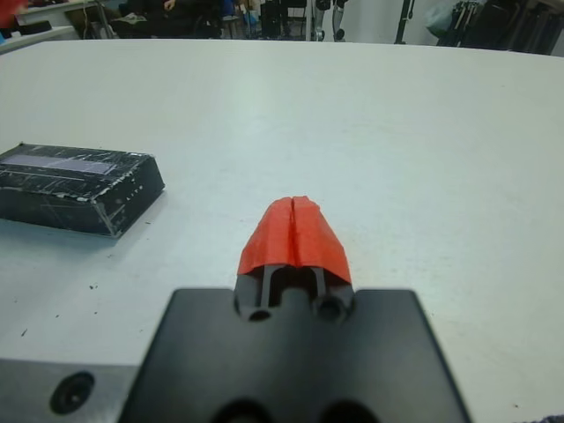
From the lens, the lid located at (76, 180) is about 149 mm away.
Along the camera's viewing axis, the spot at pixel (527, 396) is 89 mm out.
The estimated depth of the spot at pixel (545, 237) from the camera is 143 mm.
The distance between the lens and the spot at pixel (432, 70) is 374 mm.
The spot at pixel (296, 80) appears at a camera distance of 352 mm.
